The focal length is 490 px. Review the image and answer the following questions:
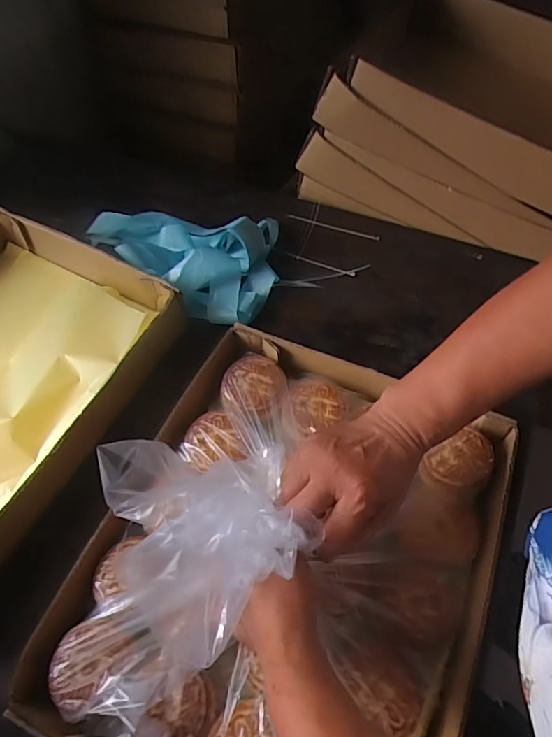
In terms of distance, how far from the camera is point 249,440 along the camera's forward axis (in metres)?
0.509

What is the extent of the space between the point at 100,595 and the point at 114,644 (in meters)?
0.045

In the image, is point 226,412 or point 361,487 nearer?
point 361,487

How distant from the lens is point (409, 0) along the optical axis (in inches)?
26.41

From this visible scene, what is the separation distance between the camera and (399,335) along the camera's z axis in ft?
2.156

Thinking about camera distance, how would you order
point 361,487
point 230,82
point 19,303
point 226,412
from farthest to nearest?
1. point 230,82
2. point 19,303
3. point 226,412
4. point 361,487

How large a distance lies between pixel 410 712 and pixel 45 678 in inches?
12.00

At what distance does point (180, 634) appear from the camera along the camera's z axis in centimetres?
41.7

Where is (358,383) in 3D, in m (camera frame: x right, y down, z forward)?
(0.095, 0.017, 0.557)

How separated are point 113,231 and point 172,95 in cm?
51.2

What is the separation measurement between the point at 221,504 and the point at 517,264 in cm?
57.0

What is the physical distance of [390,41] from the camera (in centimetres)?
76.4

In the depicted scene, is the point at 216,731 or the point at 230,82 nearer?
the point at 216,731

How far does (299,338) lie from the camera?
0.657 meters

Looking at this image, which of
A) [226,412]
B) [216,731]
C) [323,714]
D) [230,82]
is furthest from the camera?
[230,82]

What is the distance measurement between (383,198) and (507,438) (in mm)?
437

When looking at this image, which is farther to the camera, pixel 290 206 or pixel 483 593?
pixel 290 206

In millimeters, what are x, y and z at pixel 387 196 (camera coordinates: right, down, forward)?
(174, -268, 760)

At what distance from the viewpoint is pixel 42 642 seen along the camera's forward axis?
0.424 meters

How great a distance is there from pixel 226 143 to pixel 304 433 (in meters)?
0.946

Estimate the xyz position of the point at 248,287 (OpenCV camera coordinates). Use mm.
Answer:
(-40, -119, 707)

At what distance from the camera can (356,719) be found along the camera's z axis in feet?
0.913

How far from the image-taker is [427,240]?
2.462 feet
